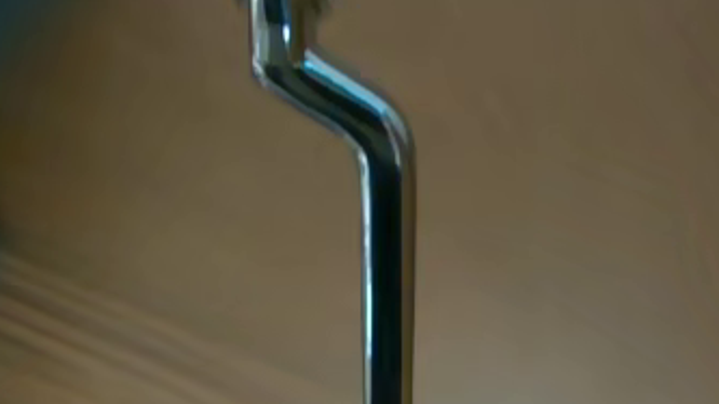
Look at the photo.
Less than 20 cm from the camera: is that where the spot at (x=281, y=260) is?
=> No
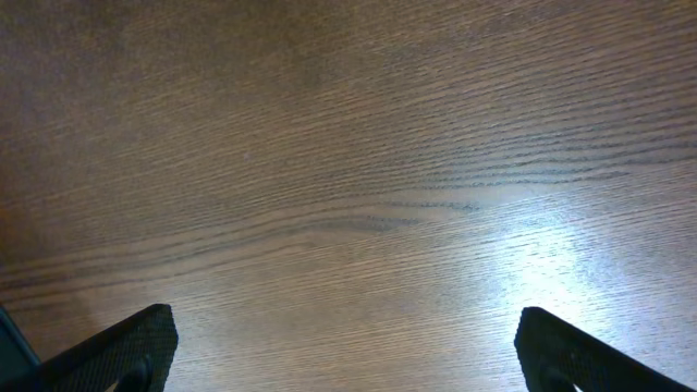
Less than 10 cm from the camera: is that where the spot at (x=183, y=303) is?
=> No
